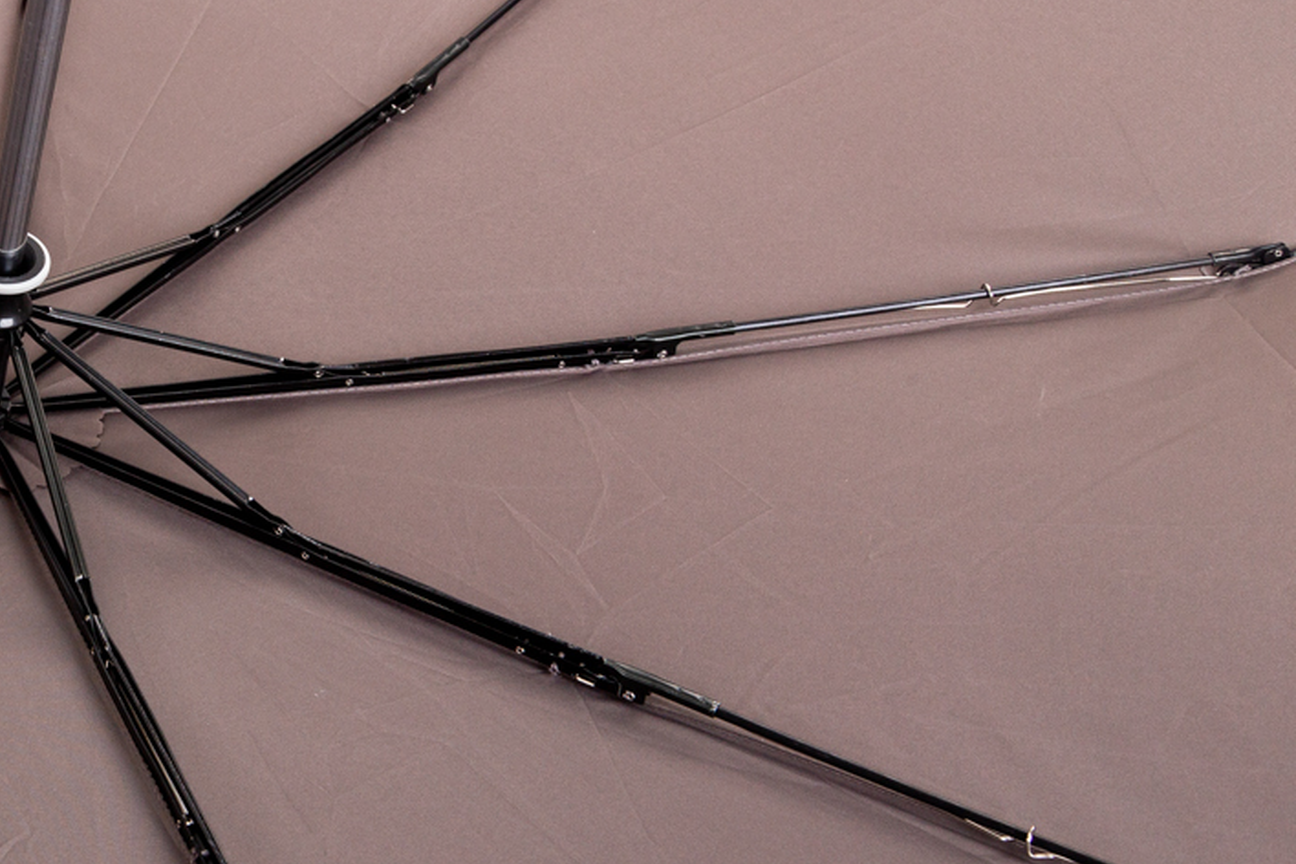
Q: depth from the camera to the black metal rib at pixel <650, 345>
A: Estimated at 803 mm.
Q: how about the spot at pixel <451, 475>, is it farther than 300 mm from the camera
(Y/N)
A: Y
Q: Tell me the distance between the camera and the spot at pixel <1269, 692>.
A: It's about 767 mm away.
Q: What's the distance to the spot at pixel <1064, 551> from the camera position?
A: The depth is 778 mm.
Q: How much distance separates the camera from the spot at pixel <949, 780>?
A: Somewhere near 748 mm.
